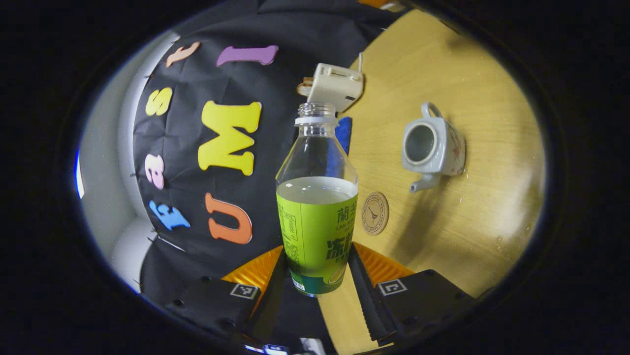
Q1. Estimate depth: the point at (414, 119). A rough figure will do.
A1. Around 19 cm.

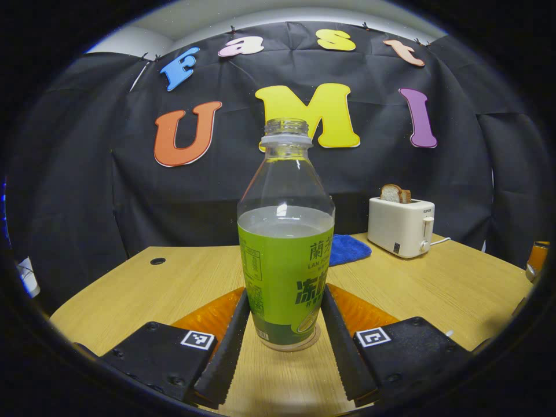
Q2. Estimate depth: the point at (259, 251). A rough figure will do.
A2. Around 10 cm.

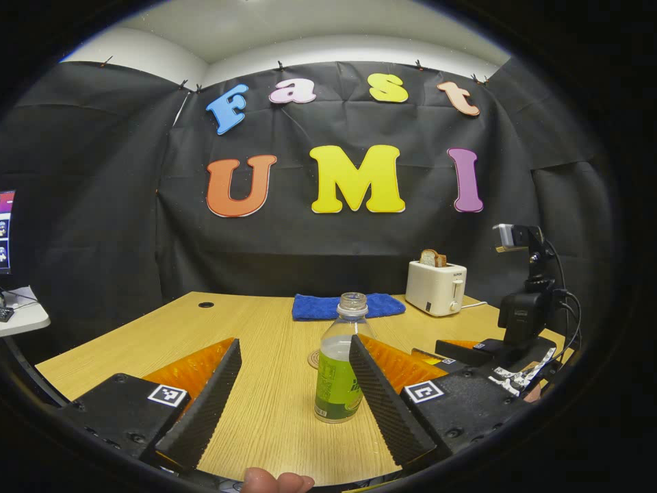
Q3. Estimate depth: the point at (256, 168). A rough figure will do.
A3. Around 75 cm.

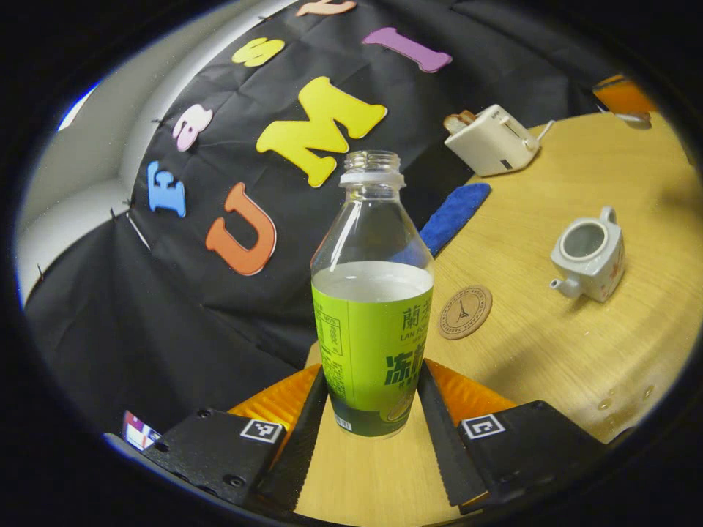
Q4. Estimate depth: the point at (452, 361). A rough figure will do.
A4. Around 23 cm.

